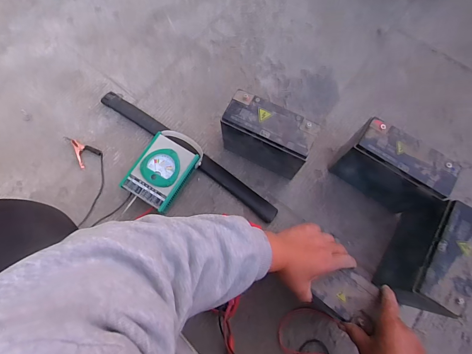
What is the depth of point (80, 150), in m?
0.70
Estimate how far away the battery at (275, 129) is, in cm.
62.0
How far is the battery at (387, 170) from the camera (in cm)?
62.0
